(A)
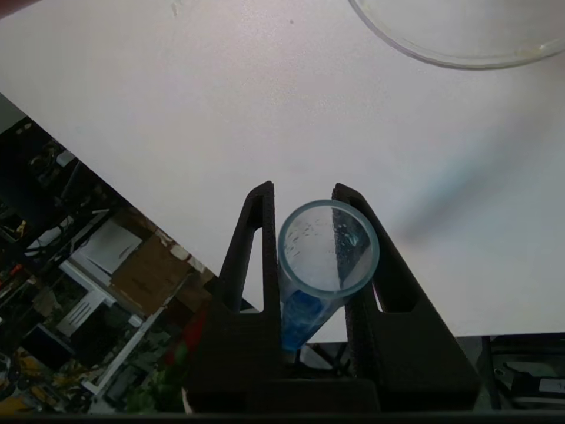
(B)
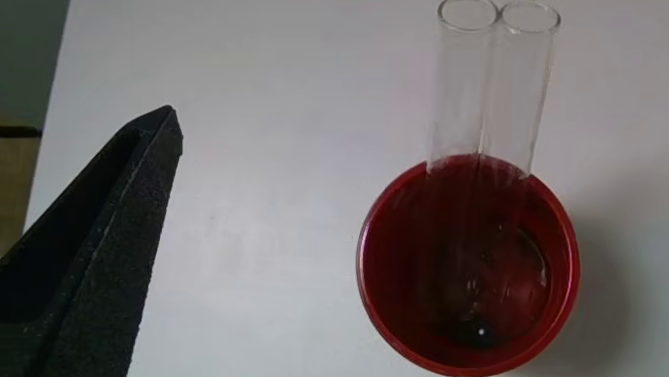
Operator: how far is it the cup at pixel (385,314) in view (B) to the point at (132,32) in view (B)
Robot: Roughly 27.7 cm
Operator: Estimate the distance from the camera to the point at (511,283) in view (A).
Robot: Roughly 22.6 cm
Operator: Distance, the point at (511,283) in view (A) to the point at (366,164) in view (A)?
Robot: Roughly 11.1 cm
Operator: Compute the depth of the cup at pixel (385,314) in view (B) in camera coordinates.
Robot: Roughly 24.9 cm
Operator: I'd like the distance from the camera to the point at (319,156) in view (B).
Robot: Roughly 36.7 cm
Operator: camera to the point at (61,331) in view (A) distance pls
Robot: Roughly 238.8 cm
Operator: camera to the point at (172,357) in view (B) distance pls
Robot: Roughly 36.3 cm
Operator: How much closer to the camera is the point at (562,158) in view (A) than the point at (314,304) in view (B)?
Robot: 18.5 cm
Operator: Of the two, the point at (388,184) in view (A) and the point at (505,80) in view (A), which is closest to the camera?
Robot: The point at (505,80) in view (A)
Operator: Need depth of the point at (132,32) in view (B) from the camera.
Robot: Roughly 42.5 cm
